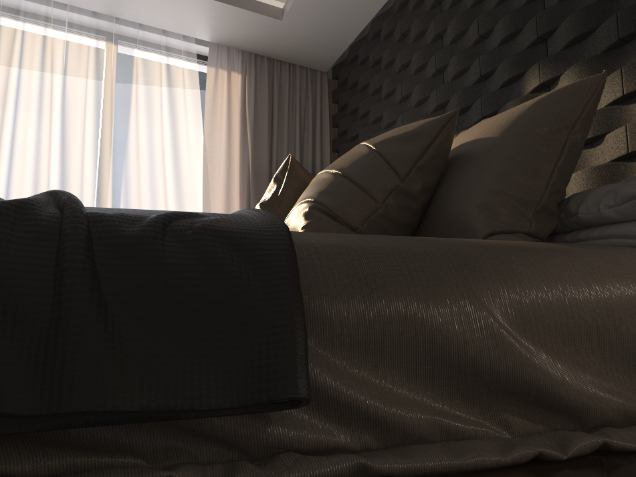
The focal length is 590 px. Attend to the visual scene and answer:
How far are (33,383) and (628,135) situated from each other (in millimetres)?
1836

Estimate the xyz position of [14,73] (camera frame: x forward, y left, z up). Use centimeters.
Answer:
(378, 184, 101)

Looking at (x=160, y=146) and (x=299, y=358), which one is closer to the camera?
(x=299, y=358)

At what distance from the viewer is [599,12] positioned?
2.00 meters

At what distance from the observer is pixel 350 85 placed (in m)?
4.27

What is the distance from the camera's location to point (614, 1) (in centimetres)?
196

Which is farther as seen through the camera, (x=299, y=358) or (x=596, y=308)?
(x=596, y=308)

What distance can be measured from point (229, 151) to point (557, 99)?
3.11 metres

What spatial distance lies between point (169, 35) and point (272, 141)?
1.01 m

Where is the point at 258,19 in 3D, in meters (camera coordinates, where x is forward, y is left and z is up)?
(3.98, 0.39, 1.47)

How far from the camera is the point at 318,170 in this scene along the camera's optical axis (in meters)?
4.57

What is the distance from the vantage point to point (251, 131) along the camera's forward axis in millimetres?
4335

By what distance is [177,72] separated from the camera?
13.8ft

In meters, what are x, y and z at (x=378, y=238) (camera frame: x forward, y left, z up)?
(0.92, -0.10, 0.00)

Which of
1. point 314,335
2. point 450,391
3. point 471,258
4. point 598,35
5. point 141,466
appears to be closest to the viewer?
point 141,466

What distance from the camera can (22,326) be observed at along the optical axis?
614 millimetres

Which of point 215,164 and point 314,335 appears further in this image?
point 215,164

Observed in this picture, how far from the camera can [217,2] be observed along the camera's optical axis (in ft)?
12.5

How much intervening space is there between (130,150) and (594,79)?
126 inches

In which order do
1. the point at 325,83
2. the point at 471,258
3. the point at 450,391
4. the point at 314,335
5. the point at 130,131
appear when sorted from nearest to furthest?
the point at 314,335
the point at 450,391
the point at 471,258
the point at 130,131
the point at 325,83

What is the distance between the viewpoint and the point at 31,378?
59 cm

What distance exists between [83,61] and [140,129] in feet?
1.72

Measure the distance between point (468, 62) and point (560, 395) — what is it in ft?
7.51
